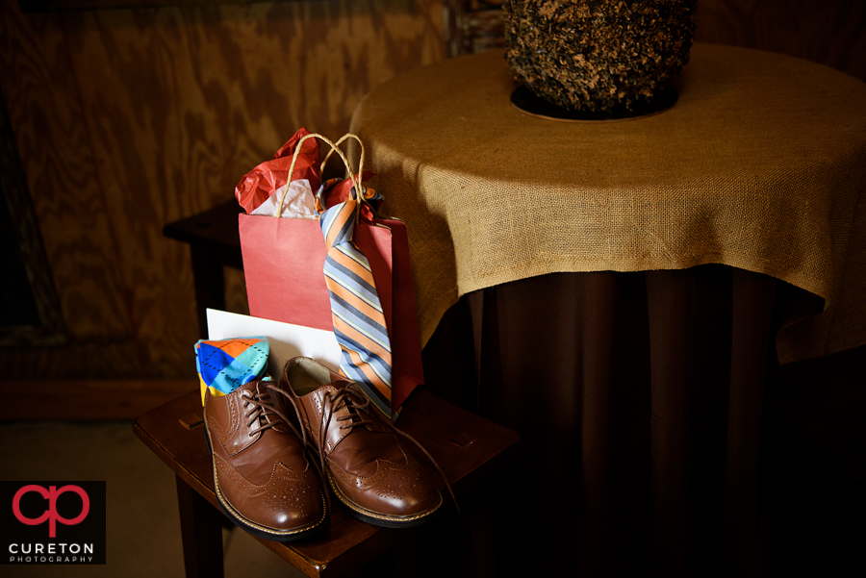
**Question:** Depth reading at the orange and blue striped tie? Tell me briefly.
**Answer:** Looks like 1.35 m.

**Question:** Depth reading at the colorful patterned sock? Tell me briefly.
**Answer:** Looks like 1.36 m.

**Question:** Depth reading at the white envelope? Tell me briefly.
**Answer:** Looks like 1.42 m.

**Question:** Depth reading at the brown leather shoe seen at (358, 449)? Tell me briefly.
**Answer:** Looks like 1.25 m.

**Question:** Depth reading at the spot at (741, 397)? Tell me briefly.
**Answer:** Looks like 1.45 m.

